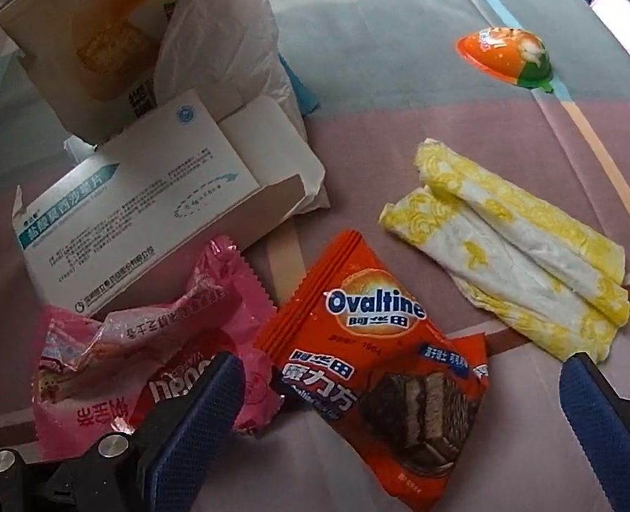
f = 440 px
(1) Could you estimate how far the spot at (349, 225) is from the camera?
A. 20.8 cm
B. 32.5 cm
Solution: A
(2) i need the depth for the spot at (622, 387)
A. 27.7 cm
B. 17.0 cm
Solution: B
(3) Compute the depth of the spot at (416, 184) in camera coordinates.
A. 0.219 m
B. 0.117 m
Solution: A
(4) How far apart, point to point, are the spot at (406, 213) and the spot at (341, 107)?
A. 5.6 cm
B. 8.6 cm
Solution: B
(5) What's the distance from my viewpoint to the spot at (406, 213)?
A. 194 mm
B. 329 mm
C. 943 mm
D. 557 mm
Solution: A
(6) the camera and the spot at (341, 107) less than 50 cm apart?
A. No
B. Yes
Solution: B
